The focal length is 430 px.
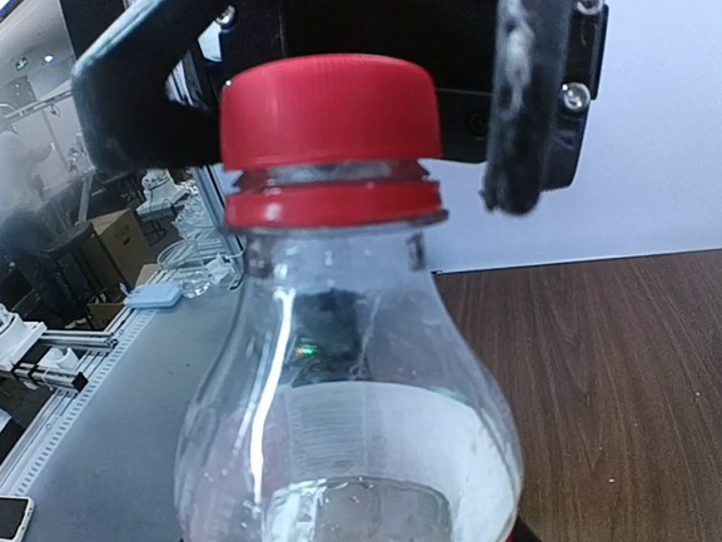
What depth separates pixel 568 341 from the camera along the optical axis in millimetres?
481

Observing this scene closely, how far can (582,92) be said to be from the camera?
8.1cm

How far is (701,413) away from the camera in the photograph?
0.334 m

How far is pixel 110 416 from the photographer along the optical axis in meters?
0.553

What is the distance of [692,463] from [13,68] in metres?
4.502

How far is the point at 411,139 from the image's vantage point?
5.7 cm

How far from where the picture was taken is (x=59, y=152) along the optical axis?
280.8cm

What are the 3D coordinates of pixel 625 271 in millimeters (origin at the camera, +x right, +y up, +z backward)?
(397, 0, -554)

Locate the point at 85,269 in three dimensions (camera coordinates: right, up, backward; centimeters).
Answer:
(-168.8, 0.9, -223.1)

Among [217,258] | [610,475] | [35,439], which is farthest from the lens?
[217,258]

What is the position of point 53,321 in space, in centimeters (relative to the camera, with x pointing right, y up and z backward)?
(-203.1, -33.0, -228.2)

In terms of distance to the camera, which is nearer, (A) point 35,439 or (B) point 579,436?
(B) point 579,436

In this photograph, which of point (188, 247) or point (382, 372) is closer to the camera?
point (382, 372)

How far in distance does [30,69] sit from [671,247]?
4420 millimetres

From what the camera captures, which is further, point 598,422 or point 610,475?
point 598,422

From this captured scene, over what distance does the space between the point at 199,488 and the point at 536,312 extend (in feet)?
1.798

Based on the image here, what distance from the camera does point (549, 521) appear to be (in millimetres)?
309

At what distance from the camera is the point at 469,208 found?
25.10 inches

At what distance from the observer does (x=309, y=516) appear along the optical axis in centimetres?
5.2

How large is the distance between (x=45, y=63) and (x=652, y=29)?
4.304m

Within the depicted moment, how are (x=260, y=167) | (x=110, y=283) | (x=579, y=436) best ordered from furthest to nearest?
(x=110, y=283)
(x=579, y=436)
(x=260, y=167)

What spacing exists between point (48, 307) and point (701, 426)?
3.284 metres

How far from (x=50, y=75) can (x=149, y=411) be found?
384.0cm
